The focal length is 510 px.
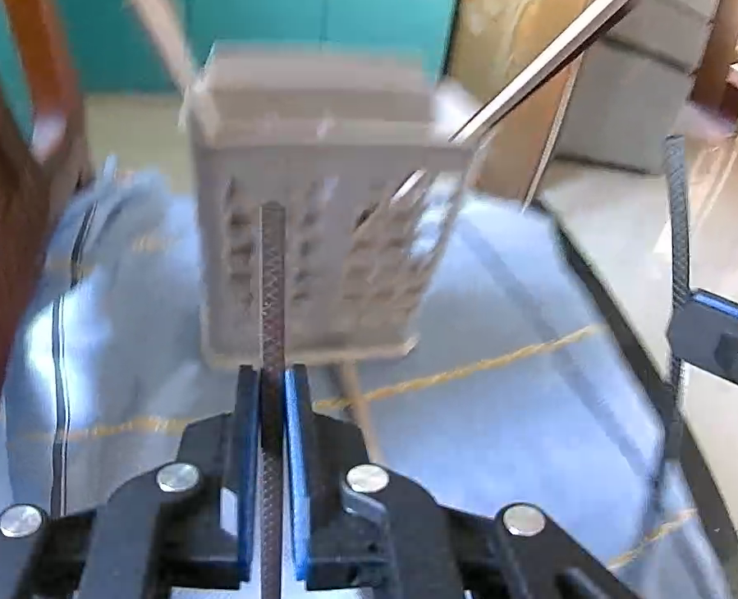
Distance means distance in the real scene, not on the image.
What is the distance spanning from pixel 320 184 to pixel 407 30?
1.484m

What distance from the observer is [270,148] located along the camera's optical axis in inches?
7.86

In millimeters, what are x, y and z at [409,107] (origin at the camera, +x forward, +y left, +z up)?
(276, -26, 109)

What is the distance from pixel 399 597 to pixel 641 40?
6.351 feet

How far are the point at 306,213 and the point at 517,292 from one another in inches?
8.19

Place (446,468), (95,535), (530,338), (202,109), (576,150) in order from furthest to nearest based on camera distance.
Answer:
(576,150), (530,338), (446,468), (202,109), (95,535)

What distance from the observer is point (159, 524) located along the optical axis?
2.46 inches

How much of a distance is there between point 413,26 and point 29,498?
5.323 ft

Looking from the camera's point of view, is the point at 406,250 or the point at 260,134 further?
the point at 406,250

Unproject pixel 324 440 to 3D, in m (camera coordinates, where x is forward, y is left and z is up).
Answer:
(0.086, 0.007, -0.025)

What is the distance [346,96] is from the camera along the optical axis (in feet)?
0.862

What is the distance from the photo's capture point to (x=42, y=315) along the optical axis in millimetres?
270

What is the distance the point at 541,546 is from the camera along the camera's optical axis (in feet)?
0.205

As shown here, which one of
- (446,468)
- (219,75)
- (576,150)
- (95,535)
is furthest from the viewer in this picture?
(576,150)

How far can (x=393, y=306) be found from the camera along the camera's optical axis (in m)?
0.295

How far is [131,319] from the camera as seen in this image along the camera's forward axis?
0.285 m

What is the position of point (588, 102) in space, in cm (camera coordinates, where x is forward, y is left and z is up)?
(157.1, -80.4, 66.2)

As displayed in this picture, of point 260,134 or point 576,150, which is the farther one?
point 576,150

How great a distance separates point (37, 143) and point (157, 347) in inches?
6.07

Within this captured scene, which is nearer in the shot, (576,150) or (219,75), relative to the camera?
(219,75)

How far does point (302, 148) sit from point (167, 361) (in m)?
0.150

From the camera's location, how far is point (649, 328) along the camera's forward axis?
117.4 cm

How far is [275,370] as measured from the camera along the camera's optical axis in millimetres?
117
